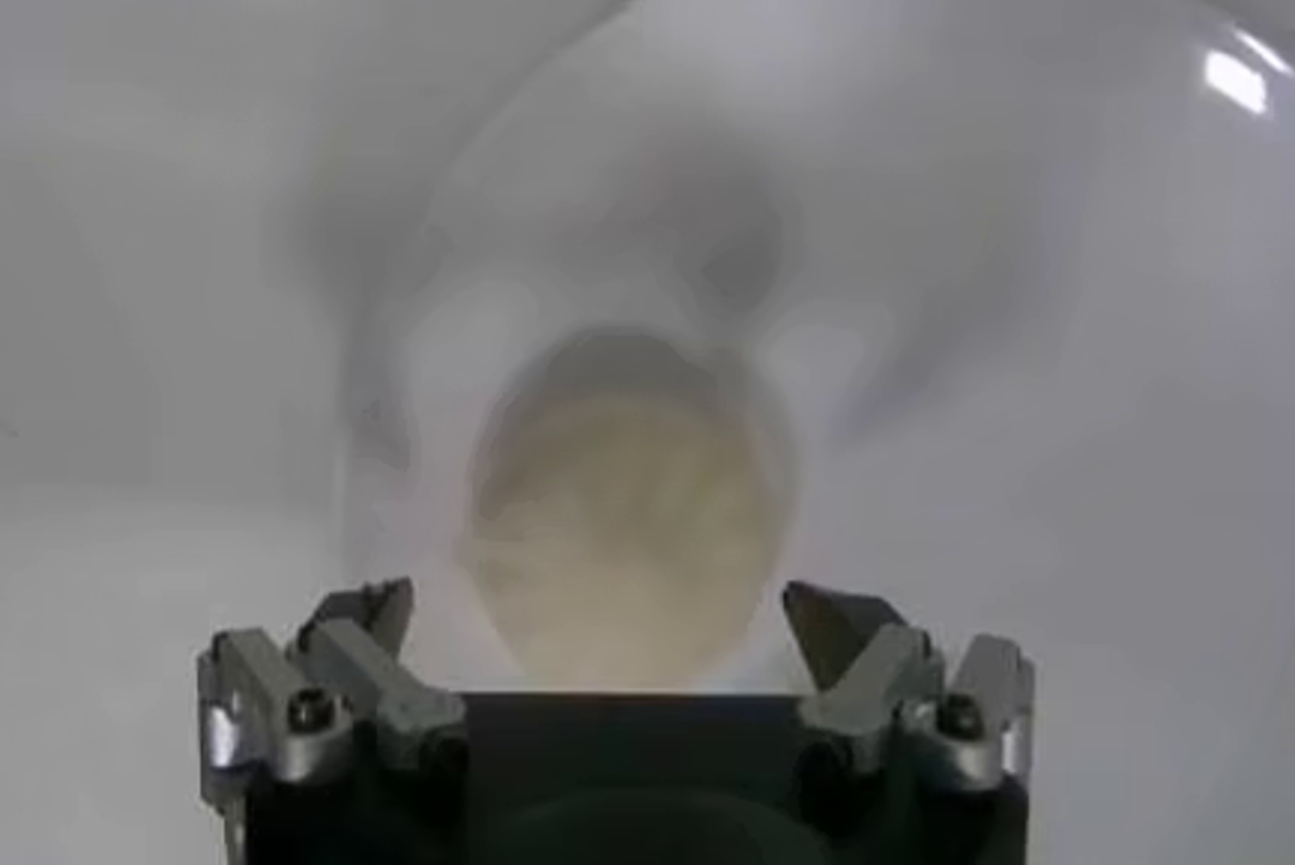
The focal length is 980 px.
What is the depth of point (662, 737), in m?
0.15
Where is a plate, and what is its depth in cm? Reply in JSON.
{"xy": [1146, 264], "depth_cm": 28.4}
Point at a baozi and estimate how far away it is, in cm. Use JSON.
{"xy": [620, 504], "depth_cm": 27.8}
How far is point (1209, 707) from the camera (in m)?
0.29
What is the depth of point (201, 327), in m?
0.28
